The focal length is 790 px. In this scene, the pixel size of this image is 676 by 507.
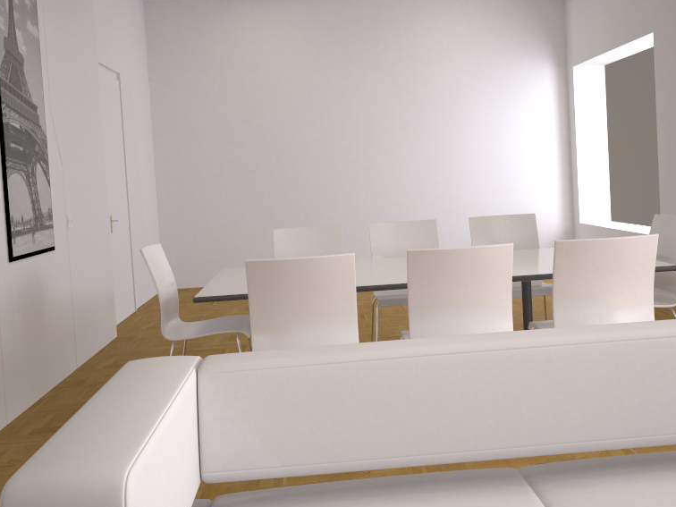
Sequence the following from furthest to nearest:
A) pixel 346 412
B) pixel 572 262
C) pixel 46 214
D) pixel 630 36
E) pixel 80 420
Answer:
pixel 630 36 → pixel 46 214 → pixel 572 262 → pixel 346 412 → pixel 80 420

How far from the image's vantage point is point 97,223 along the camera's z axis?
6.51 meters

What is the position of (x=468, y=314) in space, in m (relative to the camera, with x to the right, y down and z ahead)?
(0.58, 0.27, 3.54)

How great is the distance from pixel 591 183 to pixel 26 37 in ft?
22.7

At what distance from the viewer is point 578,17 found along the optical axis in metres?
9.19

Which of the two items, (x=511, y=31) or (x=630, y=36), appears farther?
(x=511, y=31)

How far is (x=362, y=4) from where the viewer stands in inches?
378

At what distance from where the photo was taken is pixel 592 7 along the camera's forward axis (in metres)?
8.73

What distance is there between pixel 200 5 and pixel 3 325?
20.0 feet

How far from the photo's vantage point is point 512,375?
5.96 ft

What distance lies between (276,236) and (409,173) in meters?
4.65

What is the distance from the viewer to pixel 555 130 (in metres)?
9.83

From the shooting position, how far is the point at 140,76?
30.2 ft

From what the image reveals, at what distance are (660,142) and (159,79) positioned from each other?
19.0 feet

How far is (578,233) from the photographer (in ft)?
32.1

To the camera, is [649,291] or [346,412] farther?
[649,291]

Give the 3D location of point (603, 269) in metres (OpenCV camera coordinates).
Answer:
(1.19, 0.07, 3.50)

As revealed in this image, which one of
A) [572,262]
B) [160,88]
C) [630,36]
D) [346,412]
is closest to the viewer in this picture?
[346,412]

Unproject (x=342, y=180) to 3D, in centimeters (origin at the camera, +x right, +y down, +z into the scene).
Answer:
(6, -91, 981)

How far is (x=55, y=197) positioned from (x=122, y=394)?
13.8ft

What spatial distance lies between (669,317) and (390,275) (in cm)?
311

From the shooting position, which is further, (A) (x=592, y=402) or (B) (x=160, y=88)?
(B) (x=160, y=88)

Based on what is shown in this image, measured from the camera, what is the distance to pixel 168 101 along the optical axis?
9.66 metres
